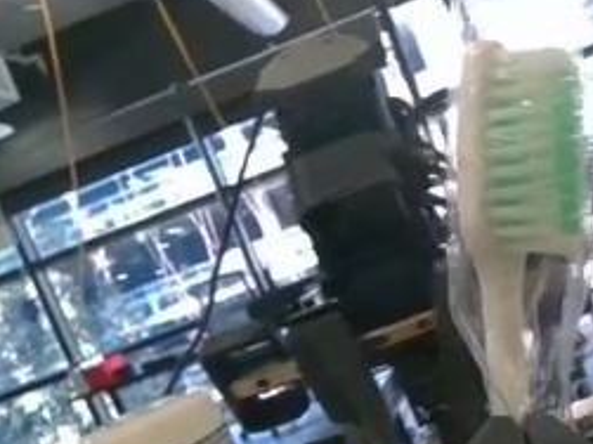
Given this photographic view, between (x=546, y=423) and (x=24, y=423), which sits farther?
(x=24, y=423)

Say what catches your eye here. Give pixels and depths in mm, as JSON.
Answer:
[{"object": "plastic-wrapped green-bristled toothbrush", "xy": [511, 225], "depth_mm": 114}]

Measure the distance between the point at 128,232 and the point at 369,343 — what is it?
4937 millimetres

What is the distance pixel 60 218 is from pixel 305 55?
5.058m

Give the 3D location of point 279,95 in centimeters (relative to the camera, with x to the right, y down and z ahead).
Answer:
(-0.6, -6.0, 38.2)

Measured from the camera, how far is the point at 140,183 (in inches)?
202.99

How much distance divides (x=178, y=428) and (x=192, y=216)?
14.875ft

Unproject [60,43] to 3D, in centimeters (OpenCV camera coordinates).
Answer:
(-140.6, -108.1, 523.8)

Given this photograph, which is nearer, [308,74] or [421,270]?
[421,270]

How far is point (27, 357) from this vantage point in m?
5.295

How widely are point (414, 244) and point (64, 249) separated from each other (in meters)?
5.121

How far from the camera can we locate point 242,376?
0.363 m

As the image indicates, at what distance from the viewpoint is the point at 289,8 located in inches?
196.21

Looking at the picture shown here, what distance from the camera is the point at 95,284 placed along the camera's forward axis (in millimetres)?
5215

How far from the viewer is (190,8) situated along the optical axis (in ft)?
16.668

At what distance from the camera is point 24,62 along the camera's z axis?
5278mm

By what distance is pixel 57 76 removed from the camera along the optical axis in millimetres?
5252

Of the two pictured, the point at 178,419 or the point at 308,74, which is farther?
the point at 178,419
